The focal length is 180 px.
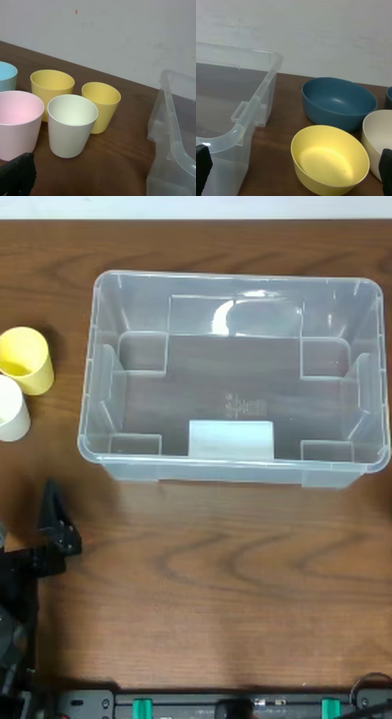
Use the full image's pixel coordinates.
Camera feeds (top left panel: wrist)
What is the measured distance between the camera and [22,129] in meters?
0.233

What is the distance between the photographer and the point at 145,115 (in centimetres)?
46.0

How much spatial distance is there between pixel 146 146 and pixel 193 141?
129mm

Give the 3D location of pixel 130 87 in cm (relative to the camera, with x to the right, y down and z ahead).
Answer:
(11.0, -3.3, 58.1)

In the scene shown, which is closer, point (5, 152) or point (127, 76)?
point (5, 152)

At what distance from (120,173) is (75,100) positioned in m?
0.144

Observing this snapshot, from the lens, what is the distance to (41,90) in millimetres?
310

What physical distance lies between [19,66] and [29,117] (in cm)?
30.3

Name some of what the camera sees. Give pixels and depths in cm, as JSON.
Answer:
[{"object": "wall", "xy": [159, 32], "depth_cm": 52.8}]

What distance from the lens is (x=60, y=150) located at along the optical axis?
28.2 cm

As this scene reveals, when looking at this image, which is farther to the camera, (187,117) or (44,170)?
(187,117)

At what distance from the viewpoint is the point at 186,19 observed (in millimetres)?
492

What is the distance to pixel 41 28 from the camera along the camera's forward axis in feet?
2.033

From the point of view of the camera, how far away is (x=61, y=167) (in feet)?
0.922

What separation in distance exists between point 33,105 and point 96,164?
0.454 feet

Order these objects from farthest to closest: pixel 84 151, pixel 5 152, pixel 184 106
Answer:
pixel 184 106 → pixel 84 151 → pixel 5 152

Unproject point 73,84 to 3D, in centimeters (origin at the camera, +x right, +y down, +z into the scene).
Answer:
(-4.4, -2.4, 33.0)

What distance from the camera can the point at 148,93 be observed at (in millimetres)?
574
